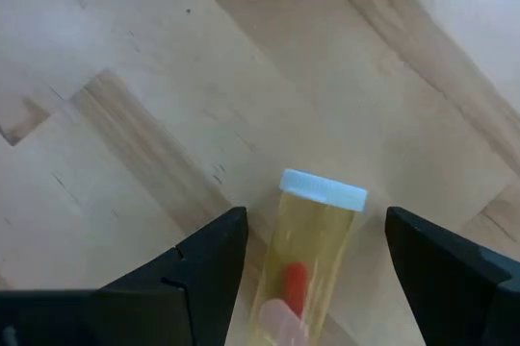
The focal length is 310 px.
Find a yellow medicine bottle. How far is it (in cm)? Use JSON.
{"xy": [314, 244], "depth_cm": 10.3}
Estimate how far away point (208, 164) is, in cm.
10.8
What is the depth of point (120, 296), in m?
0.038
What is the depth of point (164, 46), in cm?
11.0
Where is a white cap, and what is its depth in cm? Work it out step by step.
Pixel: (324, 188)
Endpoints: (281, 178), (365, 202)
Size in the image = sqrt((365 - 281)**2 + (202 - 178)**2) = 87 px
Physical size ~ 2.9 cm
Depth = focal length * physical size / size in the image = 310 * 2.9 / 87 = 10.3 cm
